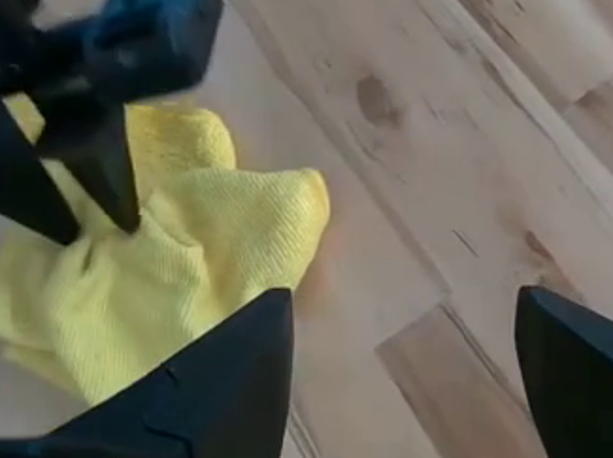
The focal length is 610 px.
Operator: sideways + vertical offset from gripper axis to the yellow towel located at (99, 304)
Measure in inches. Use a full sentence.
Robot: It's 5.0 inches to the left and 3.2 inches down in the gripper's frame.
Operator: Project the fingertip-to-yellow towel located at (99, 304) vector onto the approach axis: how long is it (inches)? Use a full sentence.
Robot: The forward distance from the fingertips along the approach axis to the yellow towel located at (99, 304) is 5.8 inches.
